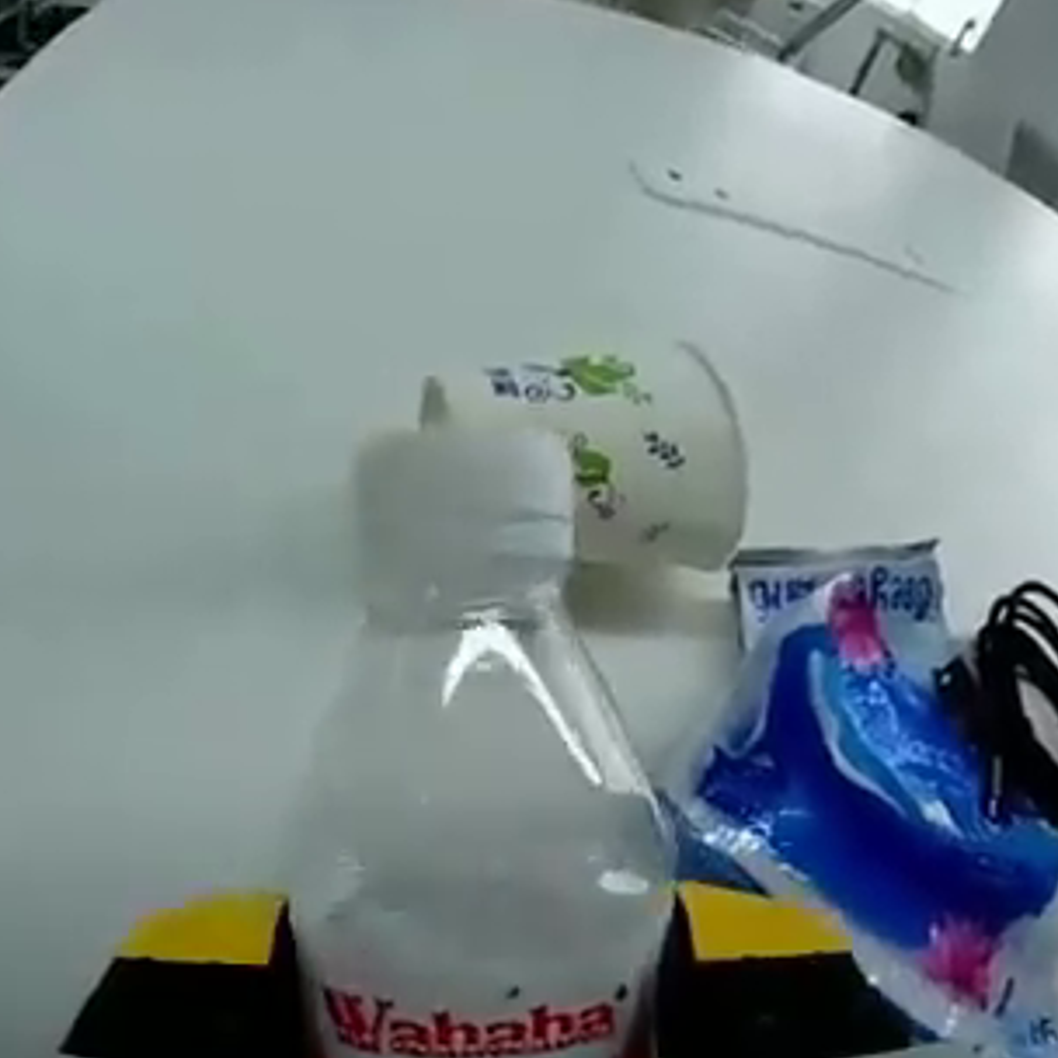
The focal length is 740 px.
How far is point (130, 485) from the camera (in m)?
0.214
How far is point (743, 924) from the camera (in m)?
0.090
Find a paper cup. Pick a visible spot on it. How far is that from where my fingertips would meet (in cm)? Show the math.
Where the fingertips would meet: pixel (471, 854), depth ≈ 12.4 cm
Paper cup: pixel (621, 447), depth ≈ 18.9 cm
Forward = object depth - fingertip depth = 18.9 - 12.4 = 6.5 cm
Right of the fingertips ≈ 3.8 cm
Down from the fingertips ≈ -8.3 cm
Straight-line distance = √(forward² + right² + down²) = √(6.5² + 3.8² + (-8.3)²) = 11.2 cm
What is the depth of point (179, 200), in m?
0.304
